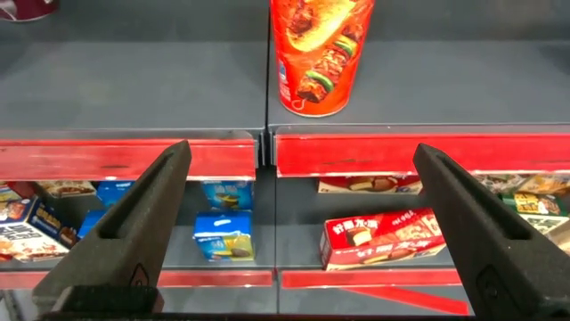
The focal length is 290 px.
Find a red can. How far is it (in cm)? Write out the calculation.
Location: (321, 53)
Endpoints: (276, 58), (359, 58)
Span in pixels = 359 − 276 = 83 px
Physical span ≈ 6.5 cm
Depth = focal length × physical span / span in pixels = 290 × 6.5 / 83 = 22.7 cm
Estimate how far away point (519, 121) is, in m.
0.25
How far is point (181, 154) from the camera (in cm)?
10.9
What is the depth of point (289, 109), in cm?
25.9
